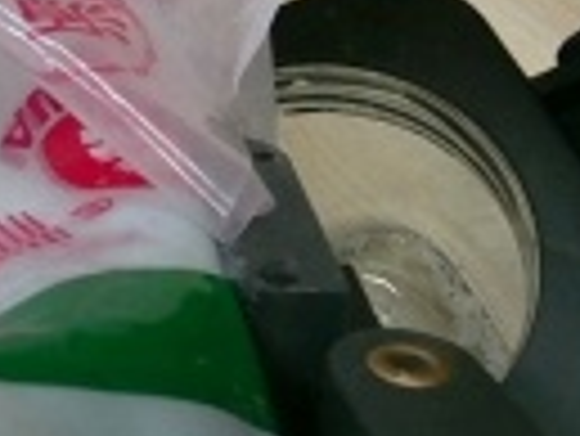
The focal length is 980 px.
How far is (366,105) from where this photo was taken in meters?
0.141

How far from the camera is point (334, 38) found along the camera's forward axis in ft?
0.461

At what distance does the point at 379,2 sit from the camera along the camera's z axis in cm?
14.2

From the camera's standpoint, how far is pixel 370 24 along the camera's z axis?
0.140 meters

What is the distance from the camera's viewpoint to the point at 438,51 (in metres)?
0.138

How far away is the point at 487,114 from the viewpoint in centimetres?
13.3

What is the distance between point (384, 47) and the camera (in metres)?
0.139
